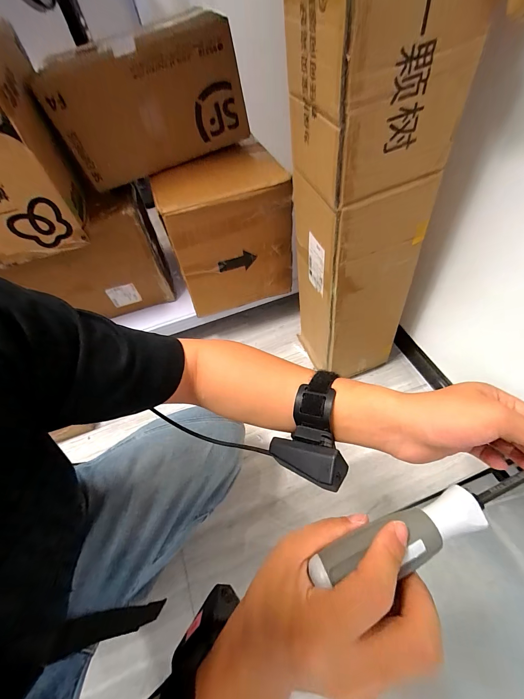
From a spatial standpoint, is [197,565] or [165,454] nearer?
[165,454]

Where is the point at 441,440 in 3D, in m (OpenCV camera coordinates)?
(0.133, 0.068, 0.223)

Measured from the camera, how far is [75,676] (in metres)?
0.353

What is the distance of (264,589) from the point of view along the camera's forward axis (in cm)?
18.9

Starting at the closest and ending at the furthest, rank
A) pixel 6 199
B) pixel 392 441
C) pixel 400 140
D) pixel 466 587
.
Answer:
pixel 392 441 < pixel 466 587 < pixel 400 140 < pixel 6 199

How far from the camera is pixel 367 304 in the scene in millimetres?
659

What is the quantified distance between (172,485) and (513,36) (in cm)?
77.5

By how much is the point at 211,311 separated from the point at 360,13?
644 mm

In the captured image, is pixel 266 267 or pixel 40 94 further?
pixel 266 267

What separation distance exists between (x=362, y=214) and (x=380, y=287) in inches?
7.40

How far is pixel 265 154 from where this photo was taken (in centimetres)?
73.3

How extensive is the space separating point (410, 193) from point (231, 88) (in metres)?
0.472

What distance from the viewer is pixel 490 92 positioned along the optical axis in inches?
17.42

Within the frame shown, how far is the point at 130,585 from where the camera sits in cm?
41.2

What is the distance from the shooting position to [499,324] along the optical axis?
0.674 metres

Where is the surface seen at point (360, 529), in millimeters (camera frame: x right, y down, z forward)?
(64, 117, 195)

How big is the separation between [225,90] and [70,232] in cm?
46.3

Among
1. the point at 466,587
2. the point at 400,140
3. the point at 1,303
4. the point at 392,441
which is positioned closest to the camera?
the point at 1,303

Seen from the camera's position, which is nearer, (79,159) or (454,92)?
(454,92)

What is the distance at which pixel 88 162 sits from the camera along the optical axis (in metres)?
0.663

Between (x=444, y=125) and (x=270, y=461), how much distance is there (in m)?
0.735

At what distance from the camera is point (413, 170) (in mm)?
461

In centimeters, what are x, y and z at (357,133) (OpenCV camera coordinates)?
(12.5, -28.2, 39.1)
